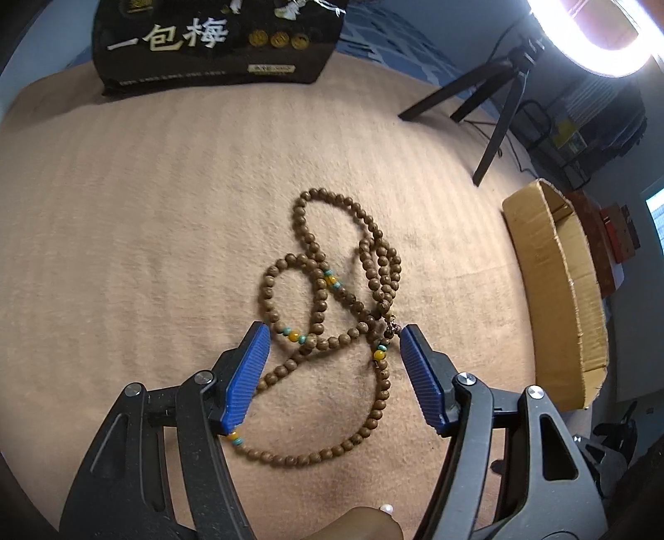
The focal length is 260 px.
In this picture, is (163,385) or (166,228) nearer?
(163,385)

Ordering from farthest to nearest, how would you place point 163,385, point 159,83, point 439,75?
point 439,75, point 159,83, point 163,385

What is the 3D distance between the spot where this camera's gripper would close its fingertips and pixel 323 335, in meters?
0.010

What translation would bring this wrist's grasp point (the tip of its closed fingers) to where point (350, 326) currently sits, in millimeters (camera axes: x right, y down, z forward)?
(10, 2, 14)

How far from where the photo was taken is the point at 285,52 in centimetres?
17.6

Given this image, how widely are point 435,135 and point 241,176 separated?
240 millimetres

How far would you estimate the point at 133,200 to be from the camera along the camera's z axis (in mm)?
123

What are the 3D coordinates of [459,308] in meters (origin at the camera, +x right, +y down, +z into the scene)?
(0.099, 0.036, 0.179)

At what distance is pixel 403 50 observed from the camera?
449 millimetres

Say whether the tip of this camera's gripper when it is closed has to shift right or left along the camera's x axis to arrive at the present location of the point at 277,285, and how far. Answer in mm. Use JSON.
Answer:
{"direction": "left", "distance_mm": 31}

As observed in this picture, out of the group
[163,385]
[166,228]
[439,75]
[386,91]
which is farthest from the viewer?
[439,75]

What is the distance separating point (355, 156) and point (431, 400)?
185mm

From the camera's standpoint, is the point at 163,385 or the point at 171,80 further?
the point at 171,80

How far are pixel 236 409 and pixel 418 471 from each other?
5.45 inches

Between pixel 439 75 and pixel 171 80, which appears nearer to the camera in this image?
pixel 171 80

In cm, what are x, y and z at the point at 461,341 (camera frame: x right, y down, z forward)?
(9.7, 6.0, 16.9)

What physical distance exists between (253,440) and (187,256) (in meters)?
0.106

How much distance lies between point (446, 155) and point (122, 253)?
31.7cm

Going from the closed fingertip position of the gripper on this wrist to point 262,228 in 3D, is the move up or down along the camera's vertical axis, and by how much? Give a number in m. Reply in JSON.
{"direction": "up", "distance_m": 0.055}

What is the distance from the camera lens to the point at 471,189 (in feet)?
0.823

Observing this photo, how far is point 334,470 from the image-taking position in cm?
10.9

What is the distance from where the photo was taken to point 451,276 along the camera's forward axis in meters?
0.187

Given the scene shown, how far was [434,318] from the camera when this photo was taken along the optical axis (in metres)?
0.168

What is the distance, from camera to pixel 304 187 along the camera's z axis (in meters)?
0.170

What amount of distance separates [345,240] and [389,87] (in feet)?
0.839

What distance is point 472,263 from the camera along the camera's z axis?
7.98 inches

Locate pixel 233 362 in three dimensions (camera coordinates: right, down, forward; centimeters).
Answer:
(-3.6, 3.7, 8.3)
